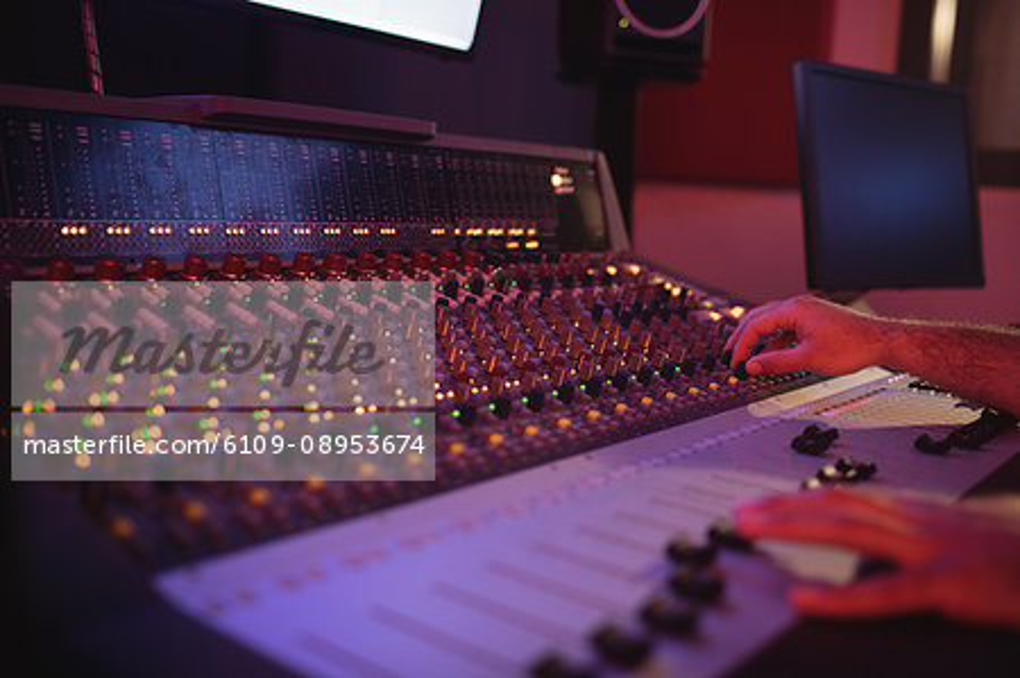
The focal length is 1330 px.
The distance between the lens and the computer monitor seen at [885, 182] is 208.9 centimeters.
